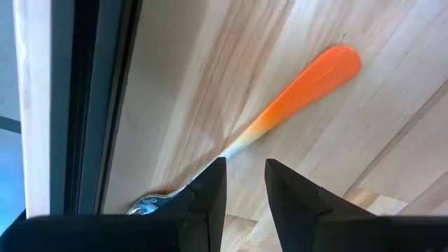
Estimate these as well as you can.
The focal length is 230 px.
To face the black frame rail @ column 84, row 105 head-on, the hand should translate 6.1 cm left and 3.5 cm up.
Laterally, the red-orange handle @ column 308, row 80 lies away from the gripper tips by 2.5 cm right.
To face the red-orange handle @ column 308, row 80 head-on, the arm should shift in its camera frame up.
